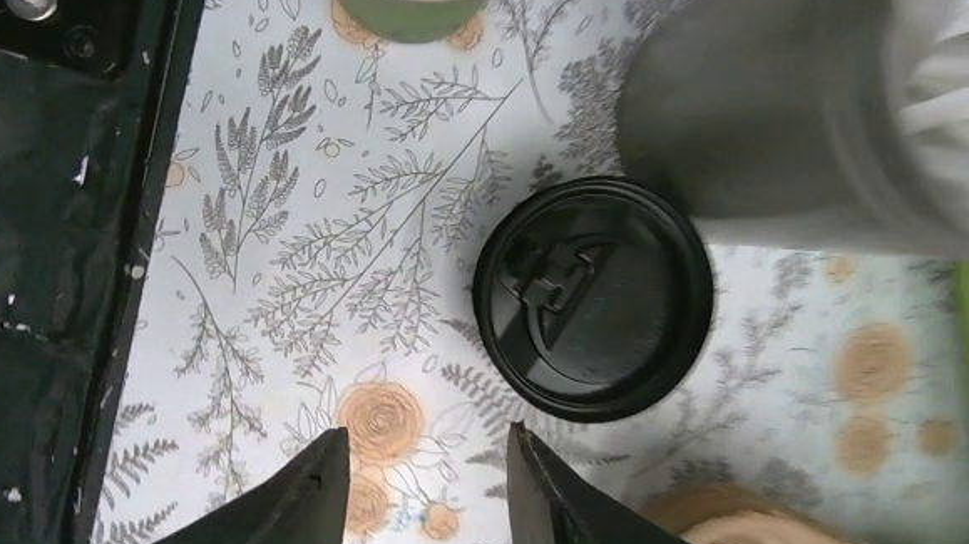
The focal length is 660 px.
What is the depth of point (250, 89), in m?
0.27
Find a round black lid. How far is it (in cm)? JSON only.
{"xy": [594, 275], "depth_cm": 25.6}
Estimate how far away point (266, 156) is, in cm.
27.4
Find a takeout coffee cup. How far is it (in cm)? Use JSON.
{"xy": [384, 12], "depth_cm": 21.5}
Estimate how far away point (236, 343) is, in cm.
28.9
